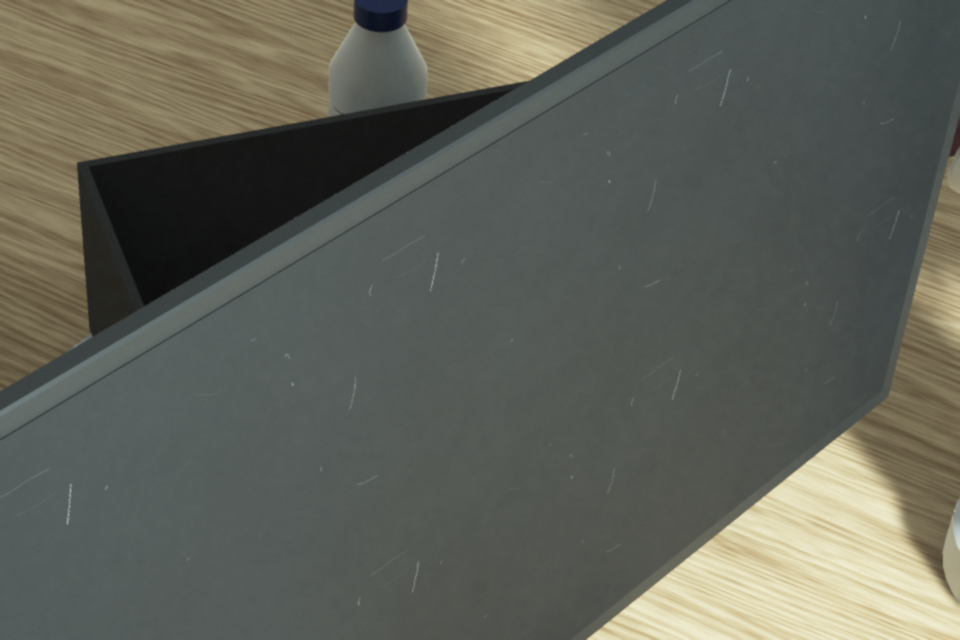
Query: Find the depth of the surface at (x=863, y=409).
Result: 1.11 m
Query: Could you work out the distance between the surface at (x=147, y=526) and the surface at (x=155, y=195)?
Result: 0.55 m
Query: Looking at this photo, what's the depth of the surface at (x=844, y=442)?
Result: 1.26 m
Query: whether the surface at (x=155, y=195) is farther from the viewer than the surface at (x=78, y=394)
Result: yep
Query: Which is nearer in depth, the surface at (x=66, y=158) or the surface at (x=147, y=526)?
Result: the surface at (x=147, y=526)
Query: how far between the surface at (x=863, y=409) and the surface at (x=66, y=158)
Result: 0.54 m
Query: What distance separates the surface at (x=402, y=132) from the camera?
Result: 1.27 m
